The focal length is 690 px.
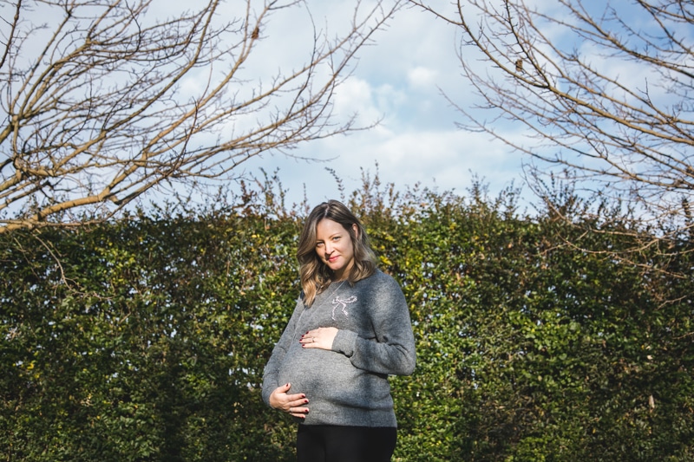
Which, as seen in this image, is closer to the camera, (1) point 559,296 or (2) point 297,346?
(2) point 297,346

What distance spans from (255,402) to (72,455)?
137cm

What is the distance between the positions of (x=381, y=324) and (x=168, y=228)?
3087 mm

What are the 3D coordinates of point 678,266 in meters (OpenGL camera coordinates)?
(2.54, -0.27, -5.29)

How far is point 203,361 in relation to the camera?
4.98m

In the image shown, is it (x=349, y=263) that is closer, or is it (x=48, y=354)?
(x=349, y=263)

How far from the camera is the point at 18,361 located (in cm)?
504

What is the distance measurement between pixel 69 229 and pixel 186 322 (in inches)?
42.9

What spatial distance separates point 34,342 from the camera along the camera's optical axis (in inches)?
197

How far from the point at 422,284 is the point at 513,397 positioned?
104 cm

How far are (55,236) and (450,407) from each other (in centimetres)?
316

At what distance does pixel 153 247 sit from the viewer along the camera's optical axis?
513 cm

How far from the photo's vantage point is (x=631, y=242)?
17.0 ft

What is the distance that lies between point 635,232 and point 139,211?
11.6 feet

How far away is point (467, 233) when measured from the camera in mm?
5215

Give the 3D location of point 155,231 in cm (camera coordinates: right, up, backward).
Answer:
(-143, -1, -517)

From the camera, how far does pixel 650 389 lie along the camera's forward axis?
513 cm

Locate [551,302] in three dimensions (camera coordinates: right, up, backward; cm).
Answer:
(154, -54, -519)

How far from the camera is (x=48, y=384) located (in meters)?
4.96

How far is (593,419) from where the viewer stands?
5.09 metres

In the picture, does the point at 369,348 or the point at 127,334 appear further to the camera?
the point at 127,334
